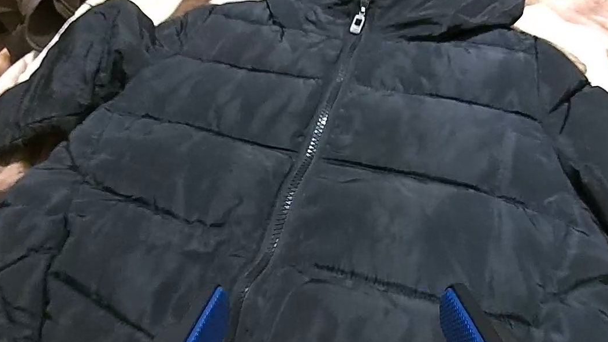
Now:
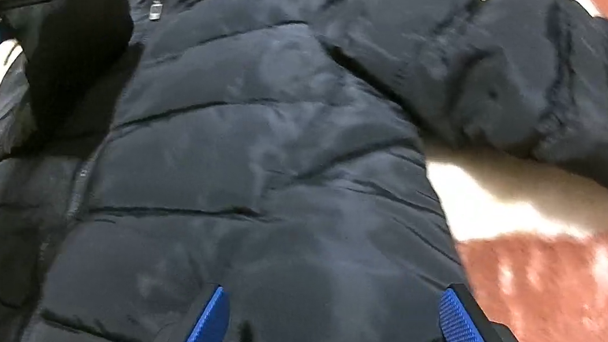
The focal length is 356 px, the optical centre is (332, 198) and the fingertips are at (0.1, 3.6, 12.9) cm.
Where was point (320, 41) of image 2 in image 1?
[556, 152]
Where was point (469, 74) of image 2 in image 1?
out of view
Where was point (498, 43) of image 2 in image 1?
out of view
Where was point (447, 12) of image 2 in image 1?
out of view
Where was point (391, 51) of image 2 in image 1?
out of view
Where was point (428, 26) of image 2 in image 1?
out of view
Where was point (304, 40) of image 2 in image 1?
[541, 143]
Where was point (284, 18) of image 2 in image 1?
[518, 108]
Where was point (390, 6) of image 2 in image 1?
out of view
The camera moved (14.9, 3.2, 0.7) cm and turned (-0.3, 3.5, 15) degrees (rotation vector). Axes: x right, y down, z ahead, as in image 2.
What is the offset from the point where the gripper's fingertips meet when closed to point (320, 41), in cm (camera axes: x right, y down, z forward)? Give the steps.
Match in image 1: (556, 152)
Lens distortion: too large to triangulate
Depth ≈ 23.4 cm
Right of the camera ≈ -0.9 cm
Down from the camera ≈ -11.1 cm
From the fingertips = (right, down, depth) − fingertips = (-0.9, -11.1, 23.4) − (0.1, 3.6, 12.9) = (-1.0, -14.7, 10.5) cm
Would closing now pinch that exact spot? no
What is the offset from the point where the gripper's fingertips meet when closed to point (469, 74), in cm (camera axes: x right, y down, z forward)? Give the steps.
Match in image 1: out of view, so can't triangulate
Depth ≈ 17.8 cm
Right of the camera ≈ 7.5 cm
Down from the camera ≈ -6.9 cm
From the fingertips = (right, down, depth) − fingertips = (7.5, -6.9, 17.8) − (0.1, 3.6, 12.9) = (7.4, -10.5, 4.9) cm
Would closing now pinch that exact spot? no
